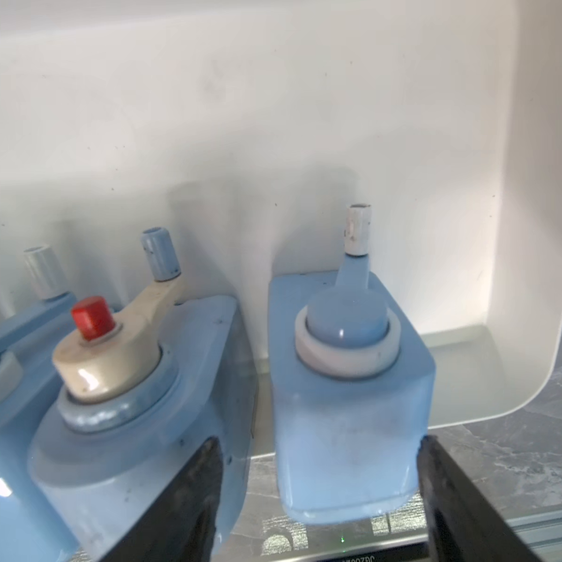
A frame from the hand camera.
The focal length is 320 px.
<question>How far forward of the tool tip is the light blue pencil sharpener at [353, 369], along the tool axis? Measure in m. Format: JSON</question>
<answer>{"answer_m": 0.010}</answer>
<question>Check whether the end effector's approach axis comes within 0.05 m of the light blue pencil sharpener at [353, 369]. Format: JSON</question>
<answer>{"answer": true}</answer>
